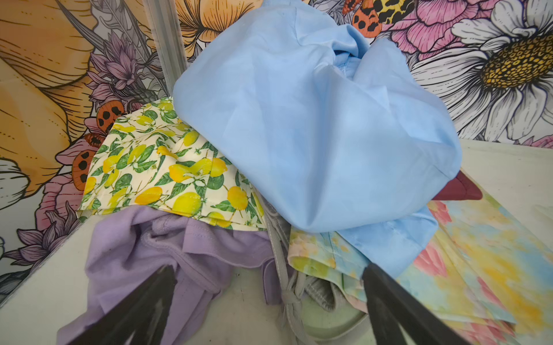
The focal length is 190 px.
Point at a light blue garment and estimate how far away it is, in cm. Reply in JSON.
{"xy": [312, 107], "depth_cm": 19.8}
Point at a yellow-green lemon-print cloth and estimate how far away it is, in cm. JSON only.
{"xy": [156, 166], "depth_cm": 19.0}
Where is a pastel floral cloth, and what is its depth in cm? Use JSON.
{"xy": [479, 277], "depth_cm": 17.5}
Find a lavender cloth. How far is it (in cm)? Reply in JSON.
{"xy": [145, 239], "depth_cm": 16.3}
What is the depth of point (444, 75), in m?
0.361
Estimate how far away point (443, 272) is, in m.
0.167
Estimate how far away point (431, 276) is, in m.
0.162
